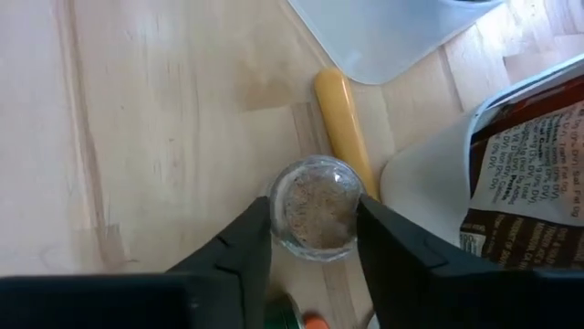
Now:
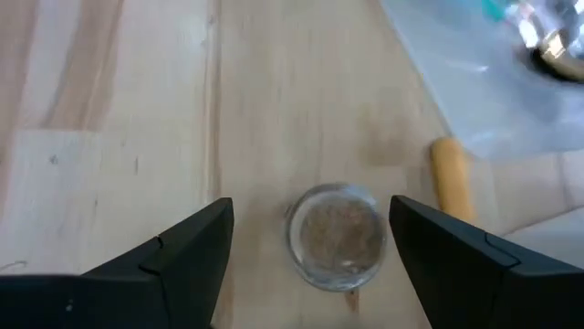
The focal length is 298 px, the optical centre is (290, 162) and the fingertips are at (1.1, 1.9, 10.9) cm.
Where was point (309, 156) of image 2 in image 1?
[186, 111]
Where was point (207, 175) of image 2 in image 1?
[79, 147]
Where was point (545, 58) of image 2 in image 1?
out of view
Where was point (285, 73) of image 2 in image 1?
[148, 26]
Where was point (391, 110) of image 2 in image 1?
[267, 49]
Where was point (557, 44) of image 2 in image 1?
out of view
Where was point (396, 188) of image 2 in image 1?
[284, 127]
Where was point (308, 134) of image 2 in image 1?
[182, 88]
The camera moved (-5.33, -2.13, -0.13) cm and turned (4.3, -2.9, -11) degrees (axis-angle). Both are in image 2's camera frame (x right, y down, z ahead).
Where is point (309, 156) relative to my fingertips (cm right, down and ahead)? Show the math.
Same point in image 1: (186, 111)
Lens distortion: small
Corrected for the turn = (186, 111) rotated by (-4.3, 2.9, 11) degrees = (213, 117)
Disparity in x = 213 - 309 = -96 px
Pixels from centre = 213 - 290 = -77 px
Depth = (focal length × move right - pixels from centre × move ahead) / disparity = (298 × (-5.33) - (-77) × (-0.13)) / (-96) = (-1588.34 - 10.01) / (-96) = -1598.35 / (-96) = 16.6 cm
Right of the camera = (x - centre x) × depth / focal length = (309 - 290) × 16.6 / 298 = 1.1 cm
Down from the camera = (y - centre y) × depth / focal length = (156 - 162) × 16.6 / 298 = -0.3 cm
Offset = (right, down, depth) - fingertips = (1.1, -0.3, 16.6) - (1.1, 1.9, 10.9) = (0.0, -2.2, 5.7) cm
Between the fingers? no
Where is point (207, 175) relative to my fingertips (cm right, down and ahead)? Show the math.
Same point in image 1: (79, 147)
Lens distortion: small
Corrected for the turn = (79, 147) rotated by (-4.3, 2.9, 11) degrees = (106, 132)
Disparity in x = 106 - 207 = -101 px
Pixels from centre = 106 - 290 = -184 px
Depth = (focal length × move right - pixels from centre × move ahead) / disparity = (298 × (-5.33) - (-184) × (-0.13)) / (-101) = (-1588.34 - 23.92) / (-101) = -1612.26 / (-101) = 16.0 cm
Right of the camera = (x - centre x) × depth / focal length = (207 - 290) × 16.0 / 298 = -4.5 cm
Down from the camera = (y - centre y) × depth / focal length = (175 - 162) × 16.0 / 298 = 0.7 cm
Offset = (right, down, depth) - fingertips = (-4.5, 0.7, 16.0) - (1.1, 1.9, 10.9) = (-5.6, -1.2, 5.1) cm
Between the fingers? no
